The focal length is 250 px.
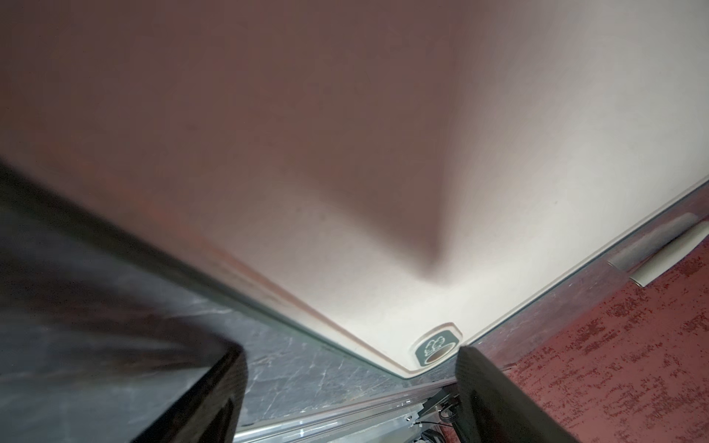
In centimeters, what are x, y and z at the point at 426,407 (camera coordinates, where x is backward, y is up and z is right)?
(-37.4, -26.5, 11.2)

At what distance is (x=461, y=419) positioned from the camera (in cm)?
38.0

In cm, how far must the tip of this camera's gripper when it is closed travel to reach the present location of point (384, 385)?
14.8

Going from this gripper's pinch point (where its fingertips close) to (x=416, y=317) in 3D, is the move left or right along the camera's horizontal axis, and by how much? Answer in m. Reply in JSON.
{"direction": "right", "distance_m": 0.033}

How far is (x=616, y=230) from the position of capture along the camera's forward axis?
164 millimetres

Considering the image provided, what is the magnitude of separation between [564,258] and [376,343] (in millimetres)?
134

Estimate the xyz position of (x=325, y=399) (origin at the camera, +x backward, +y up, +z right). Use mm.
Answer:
(-173, -118, -19)

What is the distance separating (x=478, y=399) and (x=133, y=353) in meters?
0.11

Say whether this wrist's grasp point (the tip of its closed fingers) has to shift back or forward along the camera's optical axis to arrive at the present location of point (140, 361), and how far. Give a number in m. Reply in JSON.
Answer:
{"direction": "back", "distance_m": 0.019}

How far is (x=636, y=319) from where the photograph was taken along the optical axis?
52.9 cm

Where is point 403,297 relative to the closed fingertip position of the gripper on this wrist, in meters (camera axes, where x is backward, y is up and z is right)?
(-0.014, 0.018, 0.023)

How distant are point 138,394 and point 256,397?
5.4cm

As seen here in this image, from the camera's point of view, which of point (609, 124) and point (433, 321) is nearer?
point (609, 124)

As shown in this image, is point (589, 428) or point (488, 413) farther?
point (589, 428)

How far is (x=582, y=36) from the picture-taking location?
5.7cm

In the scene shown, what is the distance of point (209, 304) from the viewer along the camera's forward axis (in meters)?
0.07

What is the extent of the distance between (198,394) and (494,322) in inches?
8.33

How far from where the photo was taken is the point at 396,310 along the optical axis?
0.11 m

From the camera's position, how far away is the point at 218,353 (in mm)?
89

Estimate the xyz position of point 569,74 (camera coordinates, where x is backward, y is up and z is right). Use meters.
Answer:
(-0.062, 0.034, 0.054)

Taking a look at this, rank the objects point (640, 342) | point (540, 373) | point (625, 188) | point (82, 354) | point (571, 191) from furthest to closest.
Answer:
1. point (540, 373)
2. point (640, 342)
3. point (625, 188)
4. point (571, 191)
5. point (82, 354)

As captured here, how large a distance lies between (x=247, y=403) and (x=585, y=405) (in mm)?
760

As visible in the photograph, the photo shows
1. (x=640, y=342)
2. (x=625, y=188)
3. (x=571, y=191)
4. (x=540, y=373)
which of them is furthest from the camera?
(x=540, y=373)

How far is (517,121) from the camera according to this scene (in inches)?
2.57

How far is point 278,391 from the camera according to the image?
13.2 cm

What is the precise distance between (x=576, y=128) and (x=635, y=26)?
2.4cm
